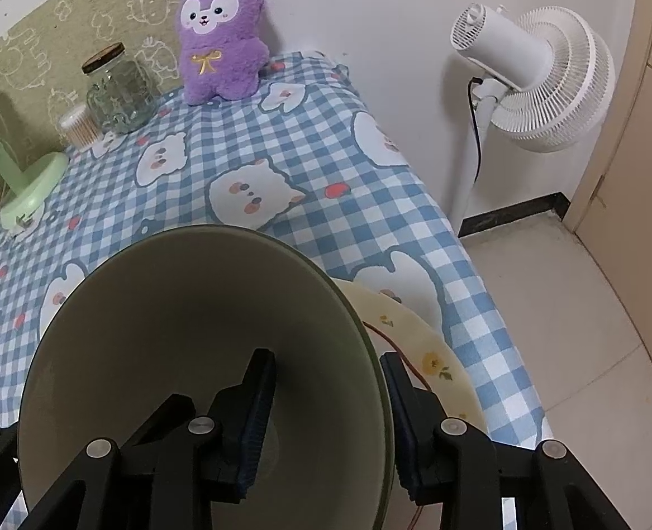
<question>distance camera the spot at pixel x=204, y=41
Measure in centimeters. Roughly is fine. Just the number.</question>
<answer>37</answer>
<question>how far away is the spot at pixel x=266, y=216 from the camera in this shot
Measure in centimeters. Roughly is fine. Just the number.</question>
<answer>29</answer>
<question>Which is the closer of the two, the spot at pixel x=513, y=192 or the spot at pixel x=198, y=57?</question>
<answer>spot at pixel x=198, y=57</answer>
